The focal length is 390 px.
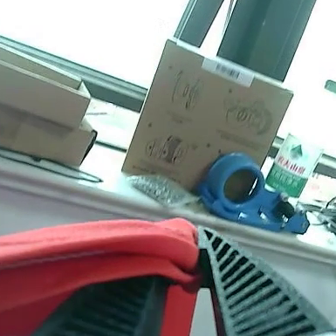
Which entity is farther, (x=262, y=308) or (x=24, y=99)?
(x=24, y=99)

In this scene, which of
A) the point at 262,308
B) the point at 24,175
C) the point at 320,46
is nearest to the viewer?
the point at 262,308

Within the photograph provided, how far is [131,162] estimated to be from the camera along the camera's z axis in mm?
569

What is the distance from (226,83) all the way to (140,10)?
33.7 centimetres

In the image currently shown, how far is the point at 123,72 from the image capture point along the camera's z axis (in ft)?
2.75

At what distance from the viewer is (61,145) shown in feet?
1.74

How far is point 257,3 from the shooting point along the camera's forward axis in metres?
0.69

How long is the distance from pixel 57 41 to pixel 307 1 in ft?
1.58

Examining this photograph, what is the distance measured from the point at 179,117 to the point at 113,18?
1.138 feet

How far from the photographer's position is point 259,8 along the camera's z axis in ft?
2.28

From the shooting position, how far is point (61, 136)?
528 millimetres

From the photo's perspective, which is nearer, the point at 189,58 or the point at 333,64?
the point at 189,58

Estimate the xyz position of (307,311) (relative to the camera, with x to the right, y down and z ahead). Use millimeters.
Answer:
(32, 33, 86)

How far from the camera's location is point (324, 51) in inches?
32.20

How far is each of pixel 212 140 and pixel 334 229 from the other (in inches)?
10.94

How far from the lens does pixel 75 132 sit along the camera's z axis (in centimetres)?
52.8

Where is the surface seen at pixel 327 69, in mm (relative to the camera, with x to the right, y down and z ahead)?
(349, -219, 836)
